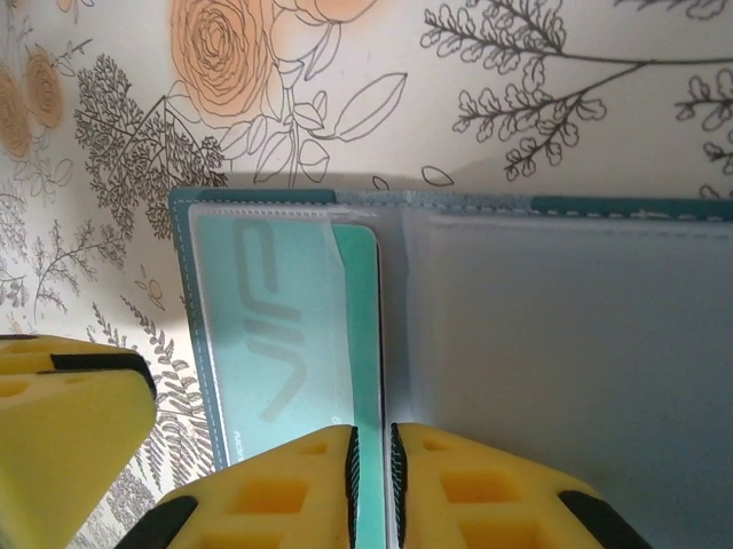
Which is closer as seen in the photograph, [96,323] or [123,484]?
[96,323]

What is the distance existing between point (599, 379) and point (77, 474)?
0.102 m

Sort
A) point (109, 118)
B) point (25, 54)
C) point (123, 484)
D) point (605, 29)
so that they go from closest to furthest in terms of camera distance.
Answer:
1. point (605, 29)
2. point (109, 118)
3. point (25, 54)
4. point (123, 484)

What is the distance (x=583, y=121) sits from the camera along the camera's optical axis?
0.071 meters

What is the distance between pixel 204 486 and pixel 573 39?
8.8cm

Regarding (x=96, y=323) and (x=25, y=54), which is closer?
(x=25, y=54)

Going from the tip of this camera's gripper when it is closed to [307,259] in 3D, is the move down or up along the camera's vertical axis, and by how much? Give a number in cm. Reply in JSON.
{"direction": "up", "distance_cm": 3.9}

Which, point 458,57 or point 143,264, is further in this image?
point 143,264

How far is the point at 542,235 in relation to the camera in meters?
0.073

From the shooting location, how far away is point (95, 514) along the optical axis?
27.7 centimetres

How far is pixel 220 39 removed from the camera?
0.110 meters

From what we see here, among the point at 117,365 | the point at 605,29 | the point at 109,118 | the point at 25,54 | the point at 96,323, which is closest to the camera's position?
the point at 605,29

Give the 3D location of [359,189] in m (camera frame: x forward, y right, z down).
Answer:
(0.099, -0.002, -0.019)

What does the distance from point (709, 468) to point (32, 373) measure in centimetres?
13.2

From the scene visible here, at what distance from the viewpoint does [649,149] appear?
0.067 meters

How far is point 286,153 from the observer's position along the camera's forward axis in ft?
0.354

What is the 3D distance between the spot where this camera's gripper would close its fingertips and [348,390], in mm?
14

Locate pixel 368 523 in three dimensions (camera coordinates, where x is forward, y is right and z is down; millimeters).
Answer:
(110, 0, 62)

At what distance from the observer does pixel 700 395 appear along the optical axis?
0.066 m

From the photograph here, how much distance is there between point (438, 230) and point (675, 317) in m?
0.039

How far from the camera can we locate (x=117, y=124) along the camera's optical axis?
0.147 m

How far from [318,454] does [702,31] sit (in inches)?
3.34

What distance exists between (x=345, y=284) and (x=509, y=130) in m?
0.043

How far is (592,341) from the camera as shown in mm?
72

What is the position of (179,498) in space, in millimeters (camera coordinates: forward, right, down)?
(62, -27, 32)

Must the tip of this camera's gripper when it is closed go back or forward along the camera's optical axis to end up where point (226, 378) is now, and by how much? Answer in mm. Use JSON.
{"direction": "forward", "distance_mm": 34}

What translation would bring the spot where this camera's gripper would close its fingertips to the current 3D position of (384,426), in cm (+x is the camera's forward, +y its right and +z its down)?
(0.6, 0.2, -0.2)
